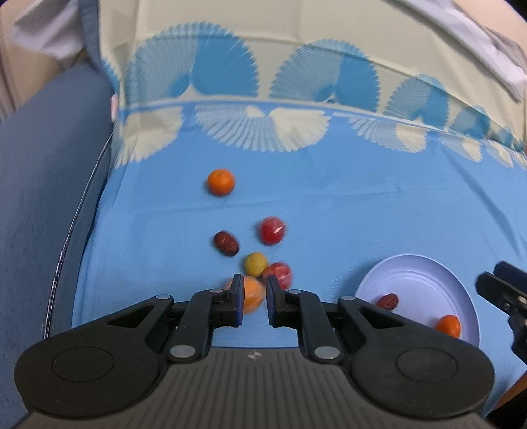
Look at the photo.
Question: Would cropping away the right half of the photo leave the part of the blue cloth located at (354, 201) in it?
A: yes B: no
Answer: B

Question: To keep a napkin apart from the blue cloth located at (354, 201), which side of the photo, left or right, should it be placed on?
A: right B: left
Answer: B

